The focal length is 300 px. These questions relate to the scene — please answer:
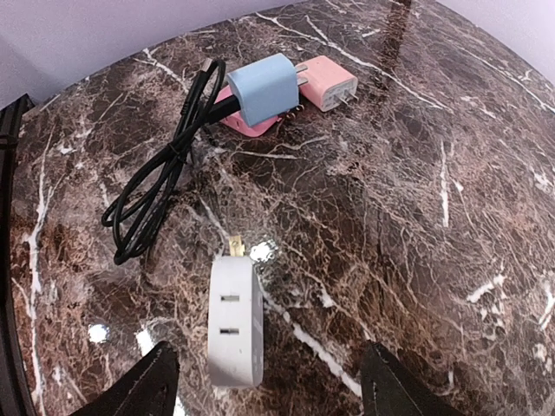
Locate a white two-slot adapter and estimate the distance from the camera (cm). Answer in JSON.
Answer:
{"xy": [234, 321], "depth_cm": 10.1}

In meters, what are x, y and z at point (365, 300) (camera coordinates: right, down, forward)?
(0.057, 0.054, 0.165)

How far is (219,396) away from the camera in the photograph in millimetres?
141

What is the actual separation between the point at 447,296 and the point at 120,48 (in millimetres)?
470

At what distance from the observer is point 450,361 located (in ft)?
0.461

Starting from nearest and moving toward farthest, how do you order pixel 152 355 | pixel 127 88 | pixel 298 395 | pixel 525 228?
pixel 152 355 < pixel 298 395 < pixel 525 228 < pixel 127 88

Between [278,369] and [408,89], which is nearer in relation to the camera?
[278,369]

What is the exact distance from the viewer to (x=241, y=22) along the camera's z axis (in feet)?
1.128

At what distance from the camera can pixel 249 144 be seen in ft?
0.749

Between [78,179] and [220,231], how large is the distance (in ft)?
0.472

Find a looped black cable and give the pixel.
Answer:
(160, 182)

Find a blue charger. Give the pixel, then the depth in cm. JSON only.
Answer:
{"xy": [263, 87], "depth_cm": 18.4}

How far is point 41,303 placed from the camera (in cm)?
16.8

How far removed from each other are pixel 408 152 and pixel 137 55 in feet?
1.101

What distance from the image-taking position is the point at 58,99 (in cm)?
29.2

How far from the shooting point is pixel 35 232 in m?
0.198

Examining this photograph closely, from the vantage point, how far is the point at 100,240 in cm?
19.2

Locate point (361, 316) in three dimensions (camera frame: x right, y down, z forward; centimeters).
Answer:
(5.4, 6.3, 16.0)

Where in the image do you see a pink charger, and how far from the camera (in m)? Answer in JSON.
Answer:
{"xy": [329, 83], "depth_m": 0.223}

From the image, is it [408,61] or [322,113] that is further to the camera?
[408,61]

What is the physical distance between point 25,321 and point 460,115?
418mm
